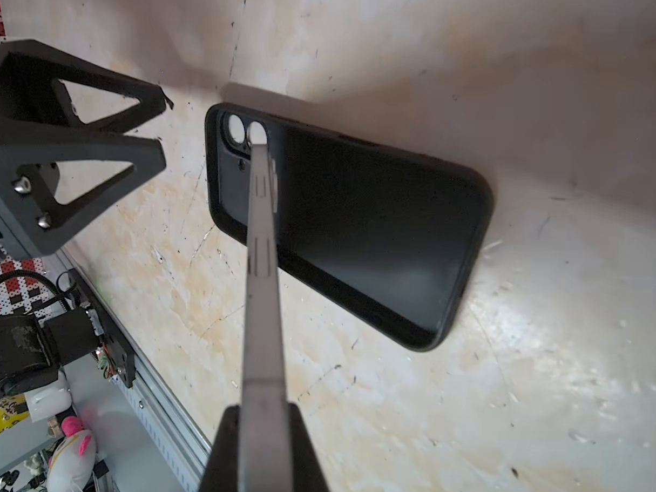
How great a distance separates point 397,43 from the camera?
13.6 cm

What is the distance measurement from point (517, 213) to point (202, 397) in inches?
12.04

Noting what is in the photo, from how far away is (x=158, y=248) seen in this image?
0.304 m

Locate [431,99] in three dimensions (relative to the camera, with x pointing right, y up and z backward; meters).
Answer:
(0.035, 0.049, -0.135)

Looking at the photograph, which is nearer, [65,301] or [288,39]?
[288,39]

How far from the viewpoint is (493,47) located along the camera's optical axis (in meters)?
0.120

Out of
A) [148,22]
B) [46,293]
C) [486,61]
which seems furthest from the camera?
[46,293]

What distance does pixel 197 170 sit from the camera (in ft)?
0.769

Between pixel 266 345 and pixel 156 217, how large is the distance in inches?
10.31

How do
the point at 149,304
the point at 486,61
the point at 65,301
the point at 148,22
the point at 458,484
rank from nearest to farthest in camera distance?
the point at 486,61 → the point at 458,484 → the point at 148,22 → the point at 149,304 → the point at 65,301

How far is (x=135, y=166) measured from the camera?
165 mm

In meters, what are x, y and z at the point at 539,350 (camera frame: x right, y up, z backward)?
(0.070, -0.033, -0.142)

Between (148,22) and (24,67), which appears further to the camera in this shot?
(148,22)

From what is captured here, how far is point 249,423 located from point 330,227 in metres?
0.123

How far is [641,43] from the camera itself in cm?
10.4

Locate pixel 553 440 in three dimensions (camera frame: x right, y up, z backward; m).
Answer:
(0.077, -0.064, -0.149)

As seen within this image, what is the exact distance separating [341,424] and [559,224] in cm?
15.2

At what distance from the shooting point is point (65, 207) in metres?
0.164

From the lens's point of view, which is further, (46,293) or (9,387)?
(46,293)

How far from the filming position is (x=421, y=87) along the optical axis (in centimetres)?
13.6

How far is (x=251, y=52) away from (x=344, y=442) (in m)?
0.209

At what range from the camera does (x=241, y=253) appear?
0.232 metres

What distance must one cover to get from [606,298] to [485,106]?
6.5 centimetres
